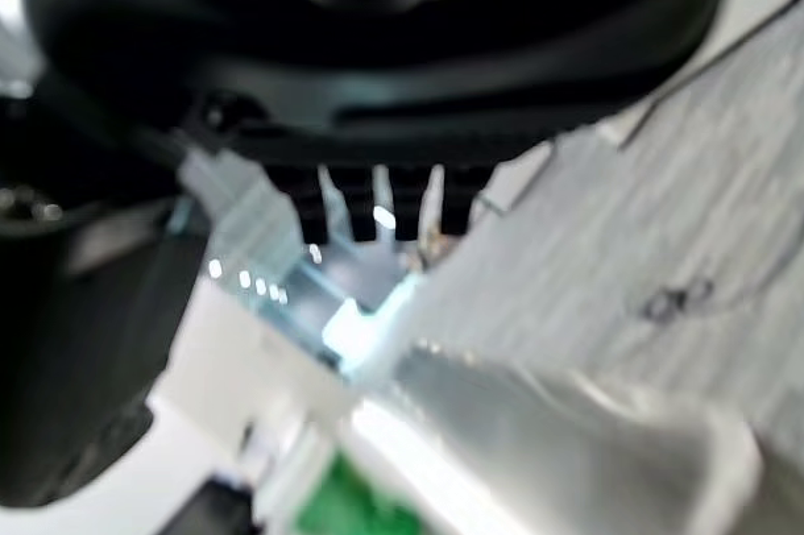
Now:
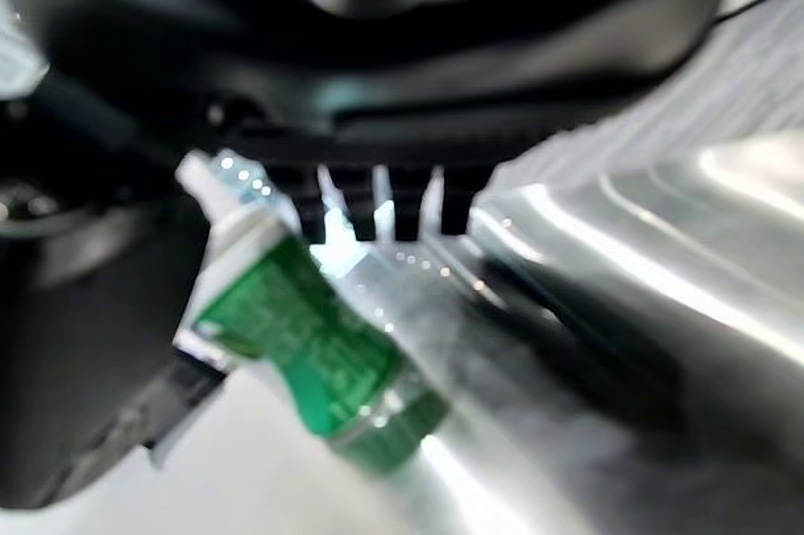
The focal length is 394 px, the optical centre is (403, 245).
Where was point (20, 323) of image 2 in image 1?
on the gripper
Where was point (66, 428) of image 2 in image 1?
on the gripper
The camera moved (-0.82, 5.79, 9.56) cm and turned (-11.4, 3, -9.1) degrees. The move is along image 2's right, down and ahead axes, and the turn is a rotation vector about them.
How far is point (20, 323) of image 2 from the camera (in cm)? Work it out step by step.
Match in image 1: it moves with the camera, so can't triangulate
Depth: about 5.1 cm
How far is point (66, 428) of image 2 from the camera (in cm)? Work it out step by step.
Match in image 1: it moves with the camera, so can't triangulate
Depth: about 7.0 cm
